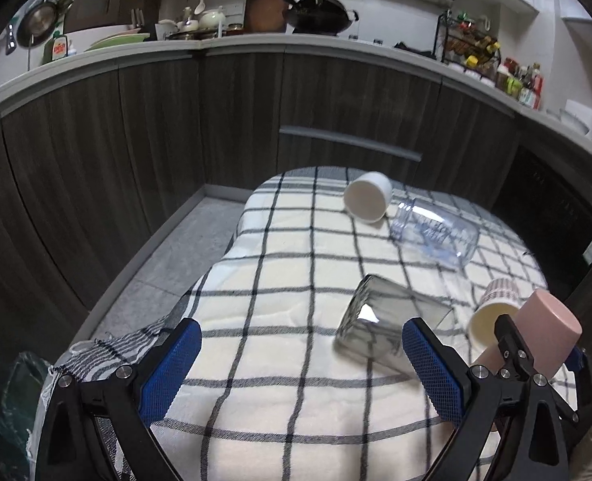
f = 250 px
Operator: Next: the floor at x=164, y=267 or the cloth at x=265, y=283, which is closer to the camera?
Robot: the cloth
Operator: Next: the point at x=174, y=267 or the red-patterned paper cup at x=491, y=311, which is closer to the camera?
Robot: the red-patterned paper cup at x=491, y=311
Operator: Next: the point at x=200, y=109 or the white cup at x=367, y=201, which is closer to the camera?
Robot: the white cup at x=367, y=201
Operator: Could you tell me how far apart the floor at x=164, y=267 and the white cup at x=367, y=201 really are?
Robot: 85.7 centimetres
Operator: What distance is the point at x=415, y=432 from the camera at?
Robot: 14.3 centimetres
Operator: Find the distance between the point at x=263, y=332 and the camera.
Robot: 21.7 centimetres
